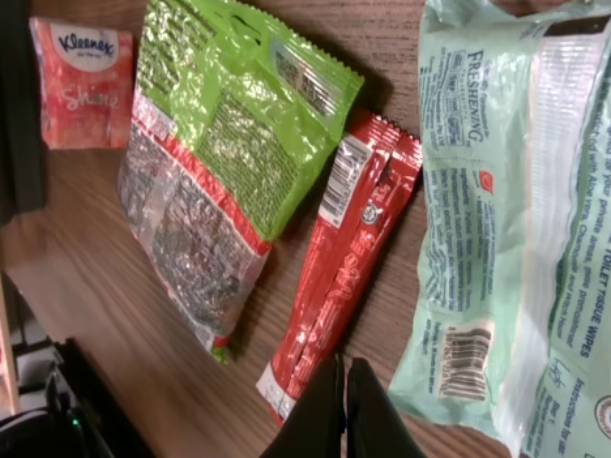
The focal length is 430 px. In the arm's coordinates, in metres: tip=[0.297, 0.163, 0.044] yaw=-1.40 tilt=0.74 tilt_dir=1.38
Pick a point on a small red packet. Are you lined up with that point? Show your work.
Small red packet: pixel (85, 54)
Where the gripper would land, going straight down: (462, 304)
Error right in the image ~ -0.234 m
Error up in the image ~ 0.103 m
Image right, in the arm's axes = (cos(yaw), sin(yaw)) = (cos(-1.40), sin(-1.40)) = (0.170, -0.985)
Image up, in the arm's axes = (-sin(yaw), cos(yaw)) = (0.985, 0.170)
Move = error right * image right + error up * image up = -0.234 * (0.170, -0.985) + 0.103 * (0.985, 0.170) = (0.062, 0.248) m
New position = tip + move = (0.297, 0.163) + (0.062, 0.248) = (0.359, 0.411) m
Distance to move = sqrt(0.062**2 + 0.248**2) = 0.256 m
Lined up (within 0.02 m)? 0.256 >= 0.02, so no
